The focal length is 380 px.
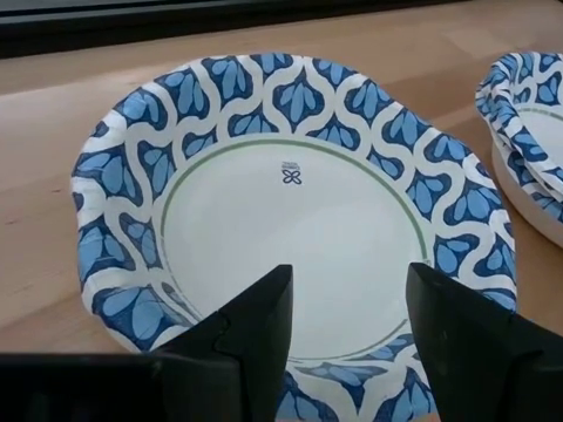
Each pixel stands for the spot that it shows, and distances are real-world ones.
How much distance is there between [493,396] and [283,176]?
0.17 meters

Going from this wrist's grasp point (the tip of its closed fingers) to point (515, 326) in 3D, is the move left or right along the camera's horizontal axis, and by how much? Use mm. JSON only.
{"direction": "right", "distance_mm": 24}

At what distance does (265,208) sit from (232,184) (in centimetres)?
2.2

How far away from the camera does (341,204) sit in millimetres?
214

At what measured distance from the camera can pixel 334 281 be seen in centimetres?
18.3

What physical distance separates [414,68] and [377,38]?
53mm

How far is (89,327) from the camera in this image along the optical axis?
0.15 metres

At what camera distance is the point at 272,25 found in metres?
0.34

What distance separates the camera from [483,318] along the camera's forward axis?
0.224ft

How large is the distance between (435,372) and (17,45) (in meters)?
0.28

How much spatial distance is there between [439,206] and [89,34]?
0.806ft

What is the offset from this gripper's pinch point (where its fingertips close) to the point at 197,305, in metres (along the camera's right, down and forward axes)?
(-0.053, 0.019, 0.053)

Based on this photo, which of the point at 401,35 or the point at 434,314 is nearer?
the point at 434,314

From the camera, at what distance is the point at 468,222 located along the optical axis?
0.577 feet

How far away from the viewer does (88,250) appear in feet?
0.41

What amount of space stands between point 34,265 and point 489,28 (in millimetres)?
526

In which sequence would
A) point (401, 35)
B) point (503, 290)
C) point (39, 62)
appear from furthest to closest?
point (401, 35) → point (39, 62) → point (503, 290)

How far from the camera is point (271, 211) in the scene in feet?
0.66

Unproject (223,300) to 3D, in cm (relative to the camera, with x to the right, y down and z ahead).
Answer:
(-2.5, 3.9, 16.6)

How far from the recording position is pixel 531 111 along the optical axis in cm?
26.6

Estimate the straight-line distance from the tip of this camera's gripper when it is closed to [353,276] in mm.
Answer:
81

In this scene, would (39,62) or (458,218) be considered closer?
(458,218)

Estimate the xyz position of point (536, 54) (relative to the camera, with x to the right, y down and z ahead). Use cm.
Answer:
(18.1, -11.2, 25.7)

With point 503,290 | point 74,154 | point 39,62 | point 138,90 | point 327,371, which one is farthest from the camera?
point 39,62

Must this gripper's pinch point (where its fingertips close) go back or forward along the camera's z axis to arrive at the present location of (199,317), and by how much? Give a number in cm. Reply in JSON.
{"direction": "forward", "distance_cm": 4.2}

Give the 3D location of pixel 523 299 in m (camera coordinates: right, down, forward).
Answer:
(0.135, 0.049, 0.200)
